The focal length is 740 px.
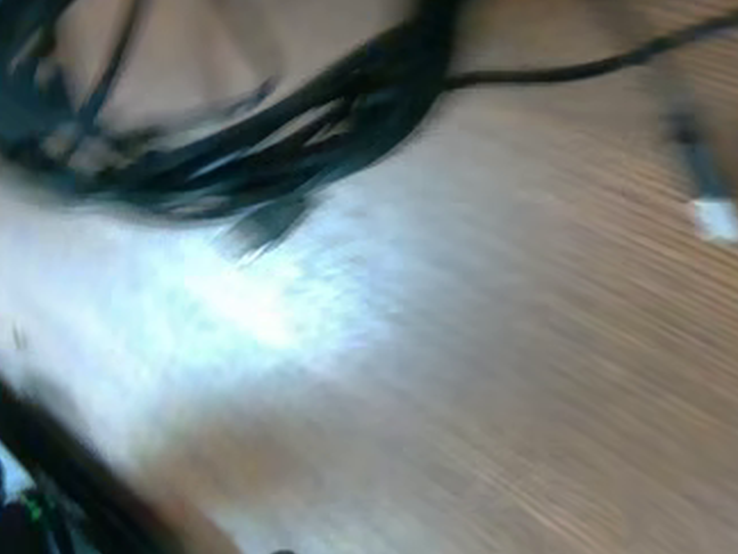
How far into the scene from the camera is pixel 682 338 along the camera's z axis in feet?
0.630

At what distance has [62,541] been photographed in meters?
0.384

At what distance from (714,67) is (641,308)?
0.064 m

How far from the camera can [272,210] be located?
28.9 centimetres

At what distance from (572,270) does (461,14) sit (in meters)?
0.082

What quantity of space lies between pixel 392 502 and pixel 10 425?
11.33 inches

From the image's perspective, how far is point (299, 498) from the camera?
307 mm

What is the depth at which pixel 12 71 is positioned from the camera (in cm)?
18.0

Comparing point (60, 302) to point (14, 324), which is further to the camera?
point (14, 324)

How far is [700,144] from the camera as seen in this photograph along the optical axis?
18.2 centimetres

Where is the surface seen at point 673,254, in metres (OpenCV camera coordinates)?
(0.080, -0.006, 0.191)

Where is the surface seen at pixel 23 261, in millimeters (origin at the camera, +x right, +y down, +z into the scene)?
(-199, -9, 435)

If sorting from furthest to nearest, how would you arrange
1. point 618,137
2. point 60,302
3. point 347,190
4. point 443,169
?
point 60,302 > point 347,190 > point 443,169 > point 618,137

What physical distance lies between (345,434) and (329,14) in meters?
0.151

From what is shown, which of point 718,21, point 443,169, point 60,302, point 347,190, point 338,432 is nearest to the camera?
point 718,21

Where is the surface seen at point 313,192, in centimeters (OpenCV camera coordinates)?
(-2.0, -3.0, 27.3)

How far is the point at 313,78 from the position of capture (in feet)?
0.867

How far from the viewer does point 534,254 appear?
0.218 meters

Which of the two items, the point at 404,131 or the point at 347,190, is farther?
the point at 347,190

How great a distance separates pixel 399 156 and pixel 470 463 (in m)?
0.105

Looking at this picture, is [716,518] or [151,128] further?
[151,128]

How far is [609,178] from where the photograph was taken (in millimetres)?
199
